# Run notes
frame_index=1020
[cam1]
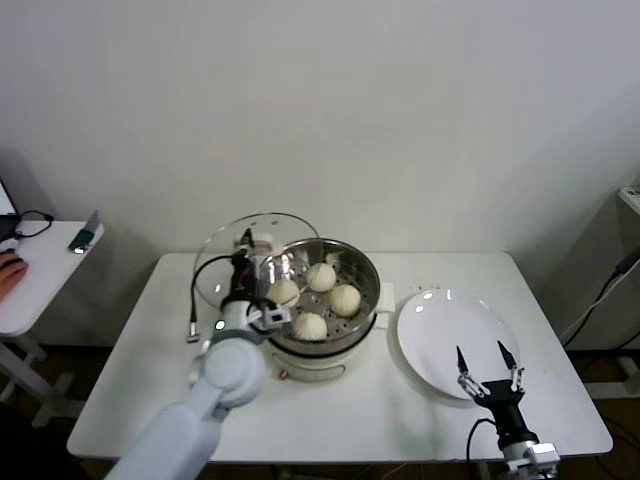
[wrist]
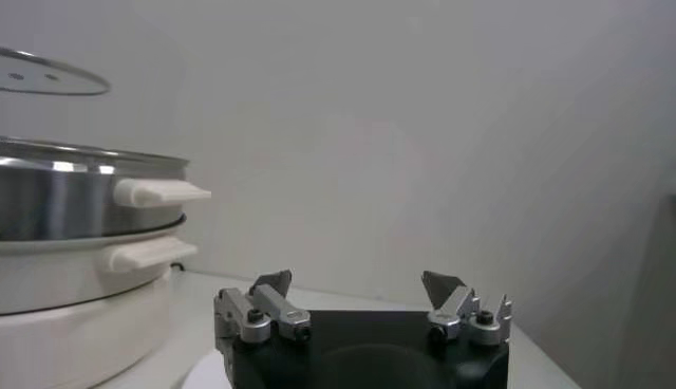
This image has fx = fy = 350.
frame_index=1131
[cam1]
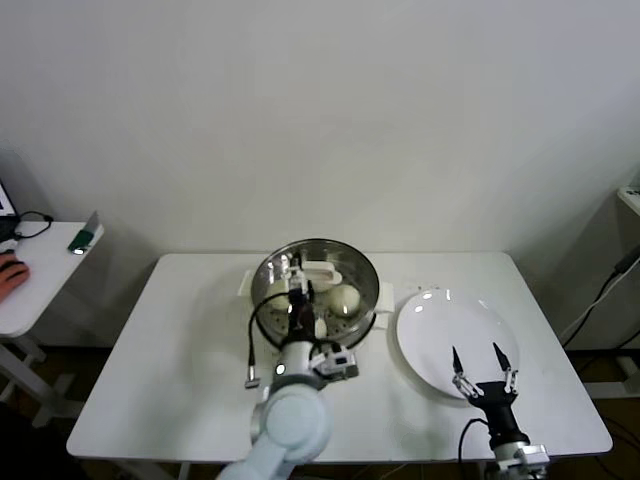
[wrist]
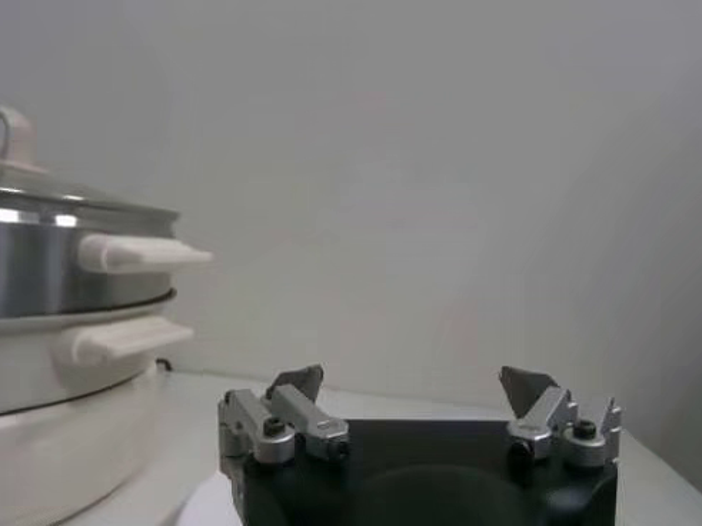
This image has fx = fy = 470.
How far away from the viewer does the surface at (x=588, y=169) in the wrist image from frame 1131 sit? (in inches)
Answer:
Approx. 23.6 inches
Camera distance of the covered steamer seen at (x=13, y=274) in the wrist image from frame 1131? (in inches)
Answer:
Approx. 11.0 inches
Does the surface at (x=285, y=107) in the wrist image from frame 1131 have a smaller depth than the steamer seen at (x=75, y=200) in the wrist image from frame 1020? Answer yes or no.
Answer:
No
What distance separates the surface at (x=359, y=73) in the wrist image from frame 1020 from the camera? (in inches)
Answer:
Approx. 24.8 inches
